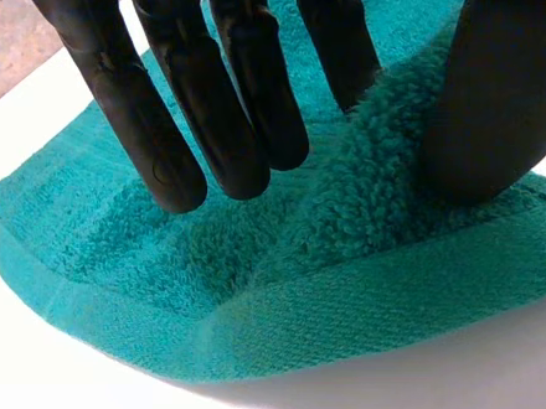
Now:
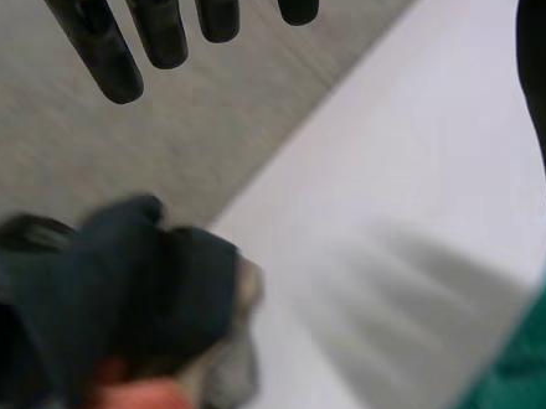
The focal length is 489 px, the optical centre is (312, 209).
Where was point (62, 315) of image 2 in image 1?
out of view
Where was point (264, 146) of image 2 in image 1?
[16, 66]
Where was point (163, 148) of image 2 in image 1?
out of view
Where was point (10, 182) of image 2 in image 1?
out of view
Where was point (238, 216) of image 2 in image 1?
out of view
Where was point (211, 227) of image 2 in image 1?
out of view
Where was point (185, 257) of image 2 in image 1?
out of view
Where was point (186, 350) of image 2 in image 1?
out of view
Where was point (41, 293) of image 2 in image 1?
out of view
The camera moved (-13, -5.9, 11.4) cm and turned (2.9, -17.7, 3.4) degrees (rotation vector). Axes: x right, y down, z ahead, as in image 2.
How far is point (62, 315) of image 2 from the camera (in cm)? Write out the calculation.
Match in image 1: out of view, so can't triangulate
Estimated depth ≈ 24.3 cm
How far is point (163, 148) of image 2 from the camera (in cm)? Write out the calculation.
Match in image 1: out of view, so can't triangulate
Estimated depth ≈ 60.4 cm
